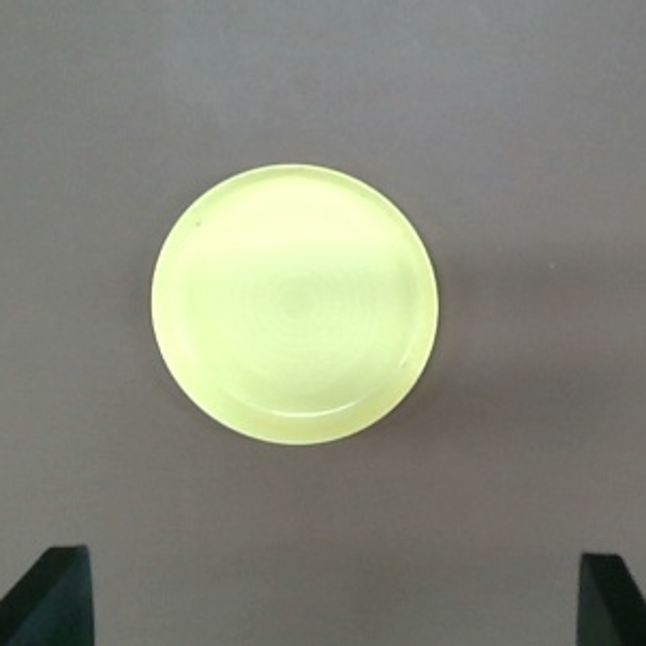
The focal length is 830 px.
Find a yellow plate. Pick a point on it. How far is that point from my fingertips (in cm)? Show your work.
Where the fingertips would meet: at (342, 569), depth ≈ 16.4 cm
Yellow plate: at (296, 300), depth ≈ 54.9 cm
Ahead = object depth - fingertip depth = 54.9 - 16.4 = 38.5 cm
Right of the fingertips ≈ -5.6 cm
Down from the fingertips ≈ -3.9 cm
Distance = √(ahead² + right² + down²) = √(38.5² + (-5.6)² + (-3.9)²) = 39.1 cm
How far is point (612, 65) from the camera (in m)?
0.527
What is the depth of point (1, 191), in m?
0.541
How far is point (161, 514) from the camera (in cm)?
57.6
